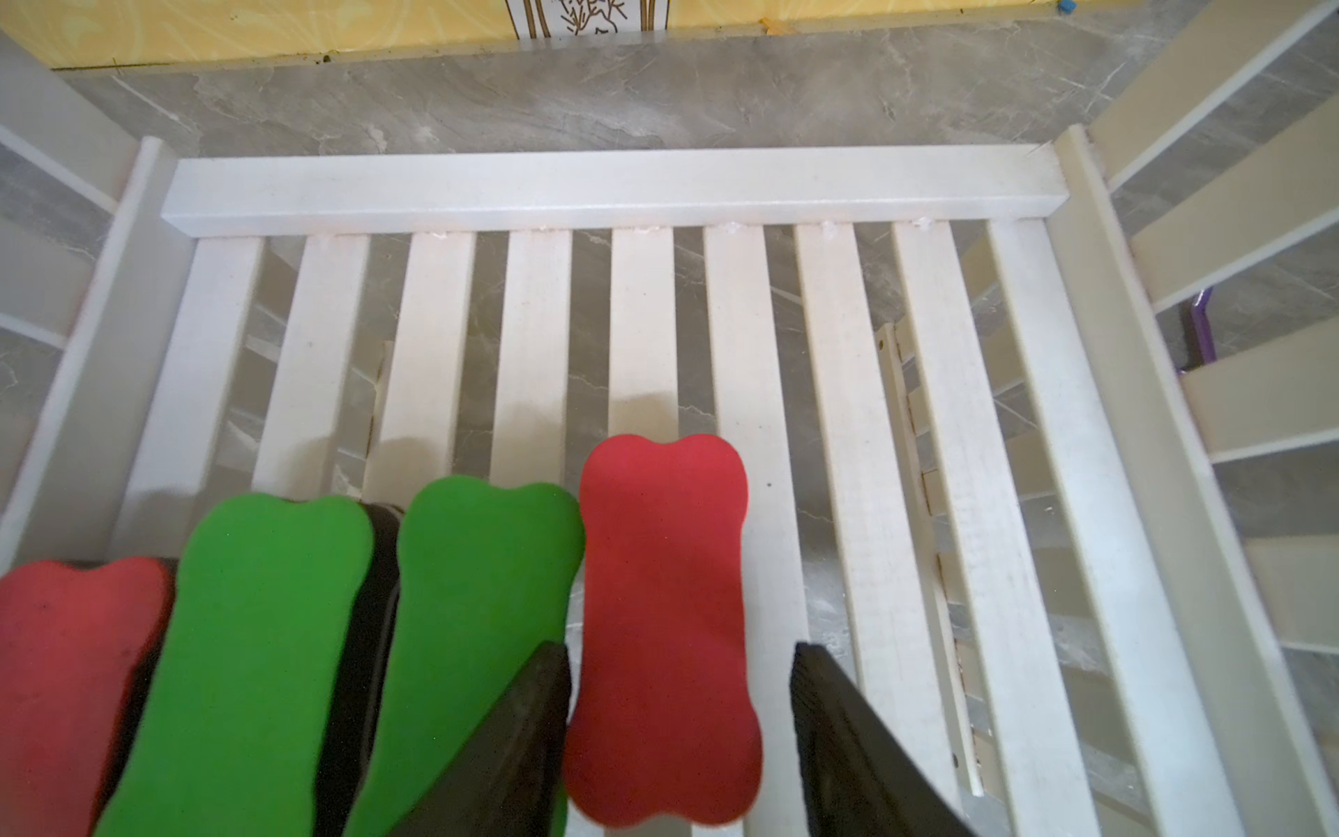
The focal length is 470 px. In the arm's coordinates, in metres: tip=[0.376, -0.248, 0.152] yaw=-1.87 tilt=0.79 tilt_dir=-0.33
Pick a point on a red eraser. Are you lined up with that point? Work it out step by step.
Red eraser: pixel (662, 734)
Going straight down, the gripper lands at: (673, 669)
Gap right in the picture ≈ -0.002 m
Gap up in the picture ≈ -0.009 m
Picture right, in the arm's axes = (cos(yaw), sin(yaw)) = (cos(-1.87), sin(-1.87)) = (-0.295, -0.956)
Picture up, in the arm's axes = (-sin(yaw), cos(yaw)) = (0.956, -0.295)
Move = gap right × picture right + gap up × picture up = -0.002 × (-0.295, -0.956) + (-0.009) × (0.956, -0.295) = (-0.008, 0.005) m
Target = tip + move = (0.376, -0.248) + (-0.008, 0.005) = (0.368, -0.243) m
Length of the move = √((-0.008)² + 0.005²) = 0.009 m
Lined up (within 0.02 m)? 0.009 < 0.02, so yes
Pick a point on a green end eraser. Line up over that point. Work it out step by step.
Green end eraser: pixel (244, 762)
Going straight down, the gripper lands at: (673, 669)
Gap right in the picture ≈ -0.080 m
Gap up in the picture ≈ -0.014 m
Picture right, in the arm's axes = (cos(yaw), sin(yaw)) = (cos(-1.87), sin(-1.87)) = (-0.295, -0.956)
Picture up, in the arm's axes = (-sin(yaw), cos(yaw)) = (0.956, -0.295)
Move = gap right × picture right + gap up × picture up = -0.080 × (-0.295, -0.956) + (-0.014) × (0.956, -0.295) = (0.010, 0.081) m
Target = tip + move = (0.376, -0.248) + (0.010, 0.081) = (0.386, -0.167) m
Length of the move = √(0.010² + 0.081²) = 0.082 m
Lined up before the move (within 0.02 m)? 0.082 ≥ 0.02, so no
